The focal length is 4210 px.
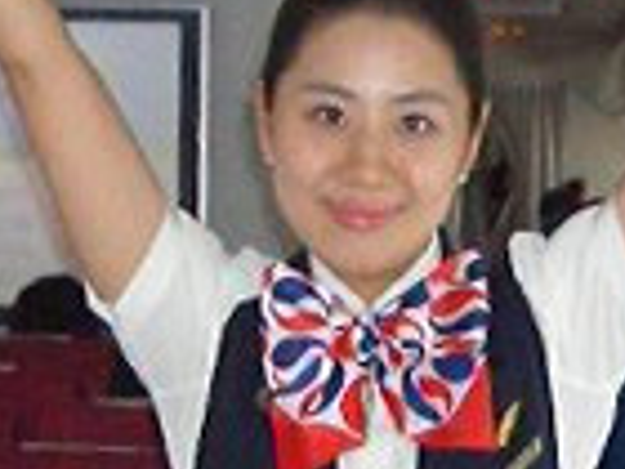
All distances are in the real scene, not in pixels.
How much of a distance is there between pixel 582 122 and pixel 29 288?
35040mm

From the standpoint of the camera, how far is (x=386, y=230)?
2.86 m

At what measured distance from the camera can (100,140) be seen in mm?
2941

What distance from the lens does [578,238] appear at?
3.01m

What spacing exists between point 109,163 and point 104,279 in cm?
9

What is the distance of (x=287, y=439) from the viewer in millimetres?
2853

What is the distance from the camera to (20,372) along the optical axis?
48.4 feet

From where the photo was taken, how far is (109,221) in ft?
9.65

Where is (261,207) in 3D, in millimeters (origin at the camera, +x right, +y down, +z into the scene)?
(-221, -119, 18809)

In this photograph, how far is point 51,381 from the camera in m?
14.8

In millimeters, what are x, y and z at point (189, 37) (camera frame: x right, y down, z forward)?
(-524, -850, 18452)

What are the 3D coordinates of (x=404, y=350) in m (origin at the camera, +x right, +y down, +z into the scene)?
(0.06, 0.08, 2.85)

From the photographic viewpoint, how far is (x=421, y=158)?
287 cm

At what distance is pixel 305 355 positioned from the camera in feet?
9.36
